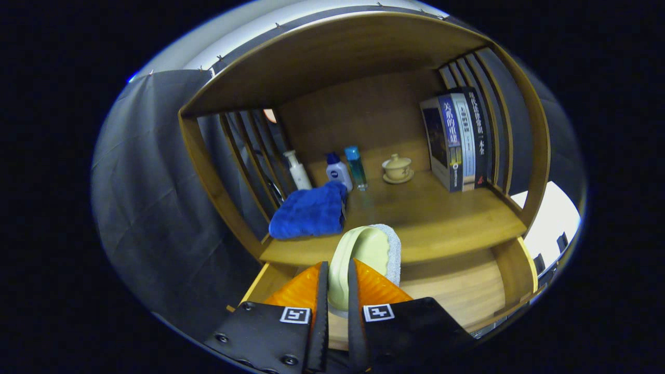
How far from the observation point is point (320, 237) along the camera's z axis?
1.104 feet

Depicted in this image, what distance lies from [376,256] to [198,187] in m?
0.87

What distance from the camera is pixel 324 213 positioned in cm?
32.8

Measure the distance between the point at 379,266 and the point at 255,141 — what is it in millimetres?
445

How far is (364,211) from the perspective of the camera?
15.05 inches

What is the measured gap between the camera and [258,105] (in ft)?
1.19

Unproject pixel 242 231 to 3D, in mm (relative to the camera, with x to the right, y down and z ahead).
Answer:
(-193, 100, 293)

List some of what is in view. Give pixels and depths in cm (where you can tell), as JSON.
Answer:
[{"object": "open drawer", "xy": [457, 291]}, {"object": "cabinet", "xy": [540, 142]}, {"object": "saucer", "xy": [398, 179], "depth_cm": 44.4}, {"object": "worktop", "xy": [441, 218], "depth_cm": 26.4}, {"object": "pale green scrubbing brush", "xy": [363, 254]}, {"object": "clear blue bottle", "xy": [356, 165]}]

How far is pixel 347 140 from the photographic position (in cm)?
49.3

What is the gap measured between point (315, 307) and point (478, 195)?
0.39 m

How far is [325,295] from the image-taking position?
83 millimetres

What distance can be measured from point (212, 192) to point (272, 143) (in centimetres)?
26.9

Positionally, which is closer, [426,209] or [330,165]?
[426,209]

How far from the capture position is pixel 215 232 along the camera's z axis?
2.177 ft

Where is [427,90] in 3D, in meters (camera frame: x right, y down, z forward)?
(0.261, -0.326, 0.345)

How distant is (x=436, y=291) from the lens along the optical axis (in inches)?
8.33

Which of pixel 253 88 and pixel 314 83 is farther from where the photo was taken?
pixel 314 83

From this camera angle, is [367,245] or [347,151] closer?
[367,245]
